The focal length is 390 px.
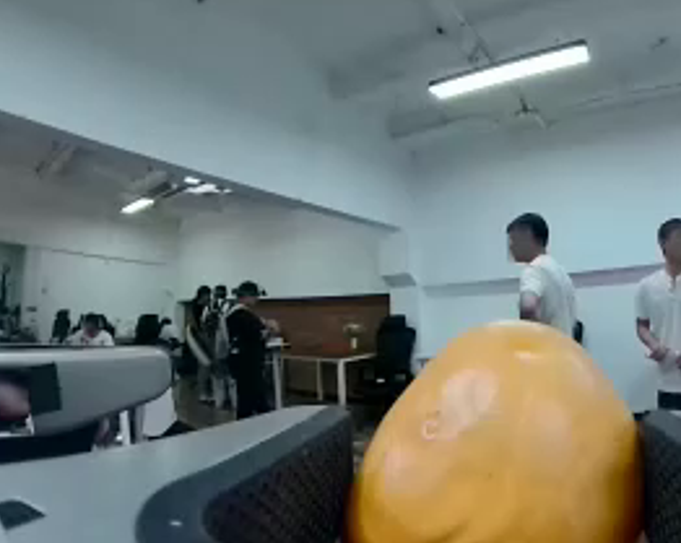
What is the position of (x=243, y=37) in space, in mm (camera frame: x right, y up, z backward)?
(-928, 1899, -3139)

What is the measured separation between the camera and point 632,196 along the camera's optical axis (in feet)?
10.035

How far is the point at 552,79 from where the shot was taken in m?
3.255

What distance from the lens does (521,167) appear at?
3913 mm

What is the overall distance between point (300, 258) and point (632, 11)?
17.524 ft

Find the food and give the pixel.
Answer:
(489, 502)

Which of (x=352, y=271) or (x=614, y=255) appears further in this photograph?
(x=352, y=271)

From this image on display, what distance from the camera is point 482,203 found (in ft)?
13.938

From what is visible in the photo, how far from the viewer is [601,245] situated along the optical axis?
10.802ft

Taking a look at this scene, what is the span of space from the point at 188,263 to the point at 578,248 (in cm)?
768.7

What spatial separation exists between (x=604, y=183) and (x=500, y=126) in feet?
4.562

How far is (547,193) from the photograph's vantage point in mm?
3704

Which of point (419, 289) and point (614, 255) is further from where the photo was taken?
point (419, 289)

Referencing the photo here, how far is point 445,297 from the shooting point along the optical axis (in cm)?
453.9

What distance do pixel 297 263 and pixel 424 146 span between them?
8.765ft

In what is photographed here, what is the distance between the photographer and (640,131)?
117.03 inches

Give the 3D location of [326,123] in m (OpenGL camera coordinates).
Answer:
(-0.193, 1.445, -3.863)

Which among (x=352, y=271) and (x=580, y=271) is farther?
(x=352, y=271)
